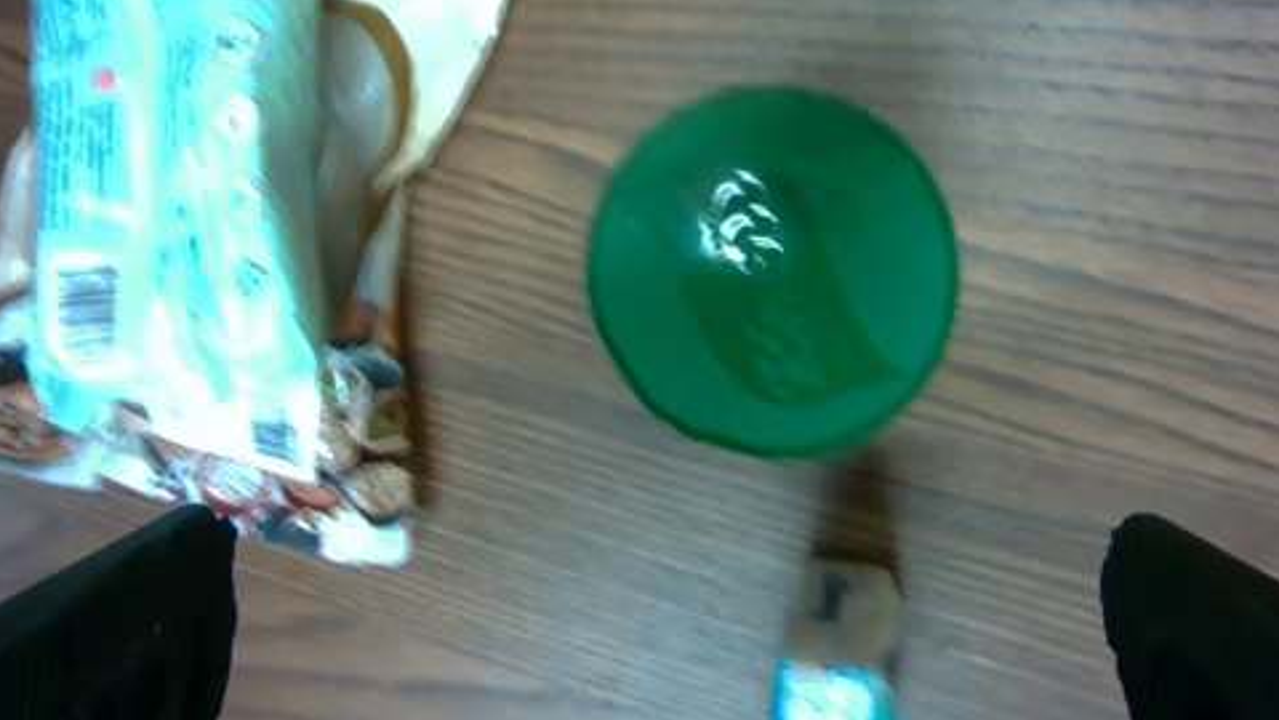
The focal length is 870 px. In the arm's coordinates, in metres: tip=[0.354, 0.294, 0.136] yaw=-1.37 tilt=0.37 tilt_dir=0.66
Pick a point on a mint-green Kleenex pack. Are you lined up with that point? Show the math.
Mint-green Kleenex pack: at (179, 292)
Where the gripper would land: (745, 414)
Offset right in the image ≈ -0.133 m
Offset up in the image ≈ 0.013 m
Image right, in the arm's axes = (cos(yaw), sin(yaw)) = (cos(-1.37), sin(-1.37)) = (0.199, -0.980)
Image up, in the arm's axes = (-sin(yaw), cos(yaw)) = (0.980, 0.199)
Move = offset right × image right + offset up × image up = -0.133 × (0.199, -0.980) + 0.013 × (0.980, 0.199) = (-0.014, 0.133) m
Goal = tip + move = (0.354, 0.294) + (-0.014, 0.133) = (0.340, 0.427) m
Distance to move = √((-0.014)² + 0.133²) = 0.134 m
Lined up (within 0.02 m)? 0.134 ≥ 0.02, so no
